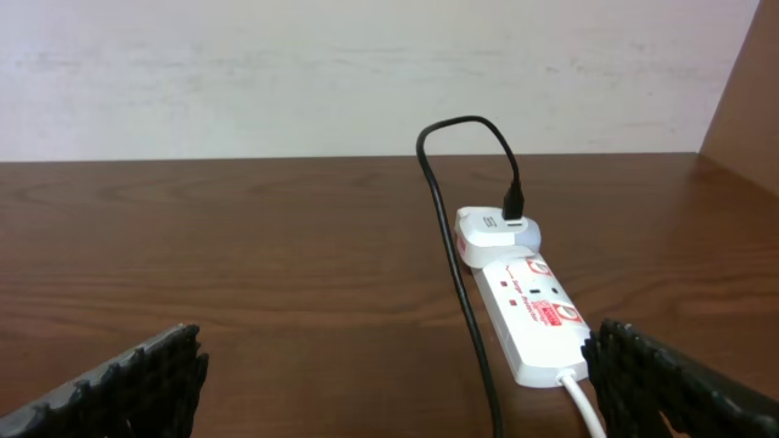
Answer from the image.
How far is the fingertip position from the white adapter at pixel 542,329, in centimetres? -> 22.4
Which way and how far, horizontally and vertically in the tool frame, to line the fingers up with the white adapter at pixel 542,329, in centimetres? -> right 11.2; down 12.0
